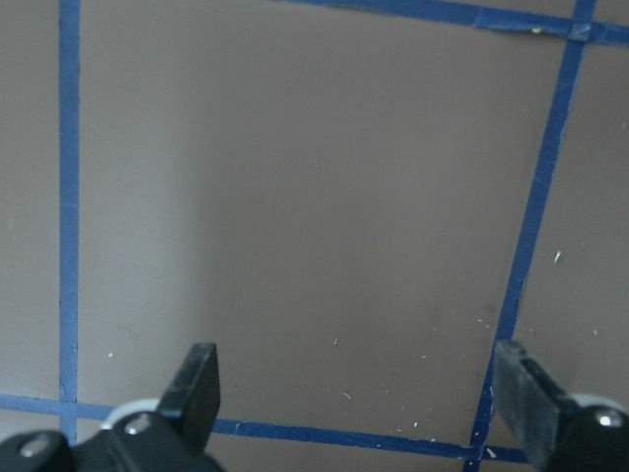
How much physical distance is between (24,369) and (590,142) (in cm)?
33.1

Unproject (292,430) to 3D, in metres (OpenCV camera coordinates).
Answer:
(-0.013, 0.114, 0.270)

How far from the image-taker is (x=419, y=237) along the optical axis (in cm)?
24.4

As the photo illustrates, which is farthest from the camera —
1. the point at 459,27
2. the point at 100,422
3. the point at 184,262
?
the point at 100,422

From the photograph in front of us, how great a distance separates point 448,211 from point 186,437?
0.177 m

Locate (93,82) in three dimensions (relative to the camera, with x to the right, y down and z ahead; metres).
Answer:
(-0.109, -0.076, 0.228)

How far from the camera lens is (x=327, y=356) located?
0.852 feet

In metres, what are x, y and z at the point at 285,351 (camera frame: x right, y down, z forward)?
(-0.016, 0.064, 0.259)

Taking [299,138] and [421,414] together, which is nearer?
[299,138]

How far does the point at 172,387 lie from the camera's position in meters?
0.117

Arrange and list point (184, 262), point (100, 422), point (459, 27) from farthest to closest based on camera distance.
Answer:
point (100, 422)
point (184, 262)
point (459, 27)

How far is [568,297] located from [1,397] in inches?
12.81

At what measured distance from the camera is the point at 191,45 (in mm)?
224

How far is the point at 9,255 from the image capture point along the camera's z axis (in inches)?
9.79

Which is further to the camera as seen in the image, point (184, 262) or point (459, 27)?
point (184, 262)

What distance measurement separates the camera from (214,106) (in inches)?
9.05

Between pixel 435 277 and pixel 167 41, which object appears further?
pixel 435 277

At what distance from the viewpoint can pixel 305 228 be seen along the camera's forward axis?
9.59 inches

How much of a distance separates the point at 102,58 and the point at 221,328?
15.0cm

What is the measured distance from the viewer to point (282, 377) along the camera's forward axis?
26.3cm

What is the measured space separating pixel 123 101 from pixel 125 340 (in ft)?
0.422

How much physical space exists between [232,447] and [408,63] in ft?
0.770

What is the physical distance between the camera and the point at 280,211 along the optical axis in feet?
0.793
